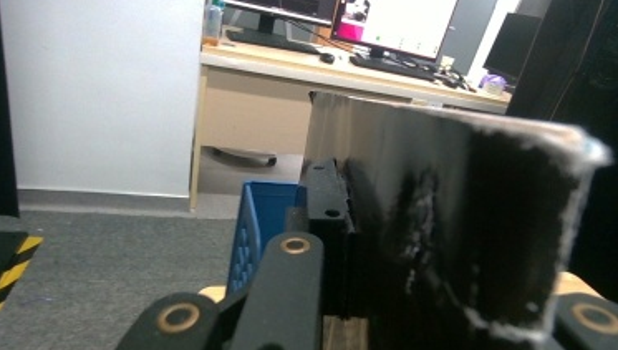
1. Tell me the distance between the camera and the spot at (353, 247). In meters, please.
0.09 m
2. What depth would a depth sensor at the camera report for the spot at (50, 37) in meters?
1.18 m
3. 0.6 m — is the spot at (75, 22) closer than that to the camera? Reply YES or NO.
NO
4. What's the z-distance of the spot at (15, 271) from the camera in meters?
1.16 m
5. How far away from the viewer does the spot at (121, 289) sit in meters?
1.20 m
6. depth from camera for the spot at (52, 116)
In meters, please.
1.31 m
7. Tell me the distance from the viewpoint to the spot at (96, 296). In meters, please.
1.16 m
